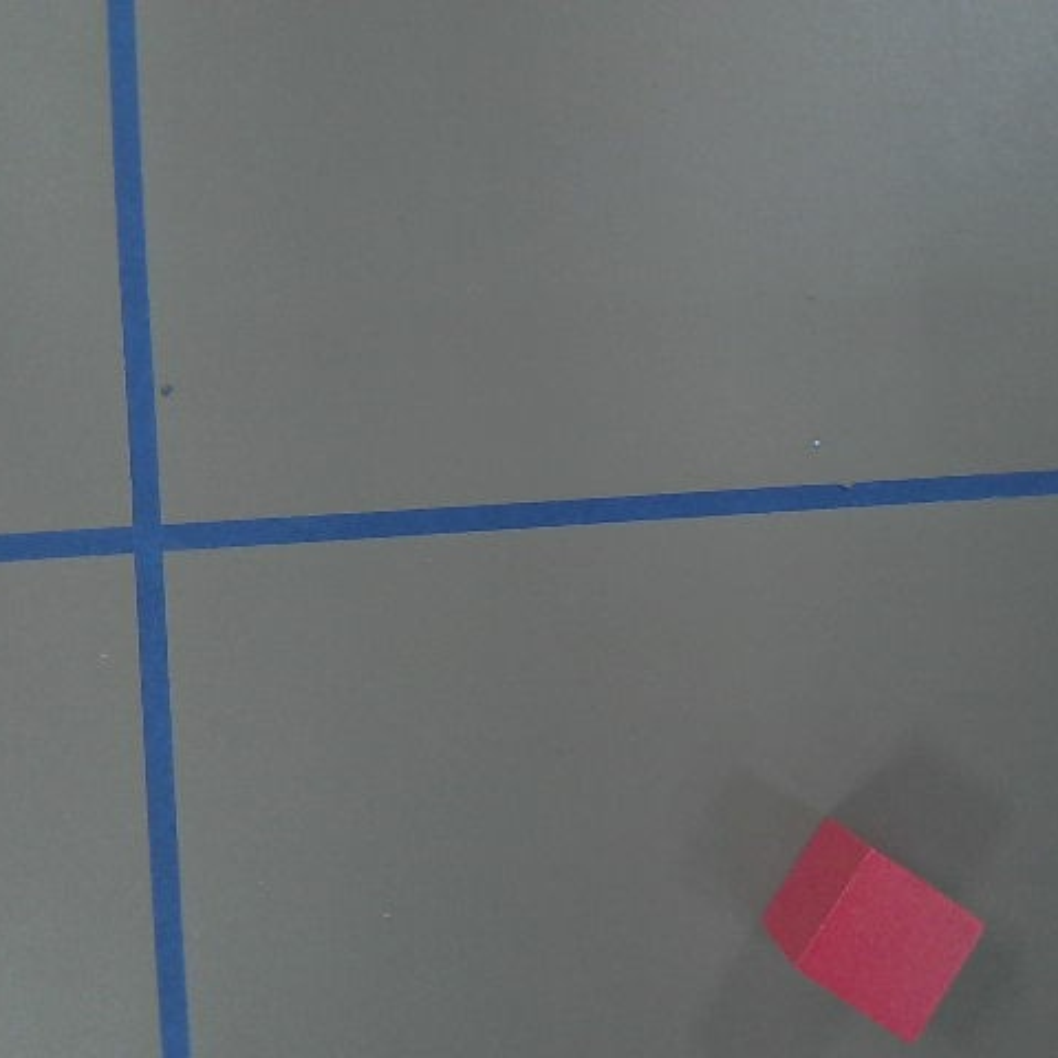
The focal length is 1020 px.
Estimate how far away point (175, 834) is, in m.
0.380
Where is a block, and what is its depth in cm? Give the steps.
Position in the image: (856, 920)
Edge pixels: (787, 876), (949, 984)
Size in pixels = √((949 − 787)² + (984 − 876)²) = 195 px
Real size ≈ 6.8 cm
Distance from the camera = focal length × real size / size in pixels = 1020 × 6.8 / 195 = 35.6 cm
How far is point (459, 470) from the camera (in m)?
0.395
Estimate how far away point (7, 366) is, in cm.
37.9
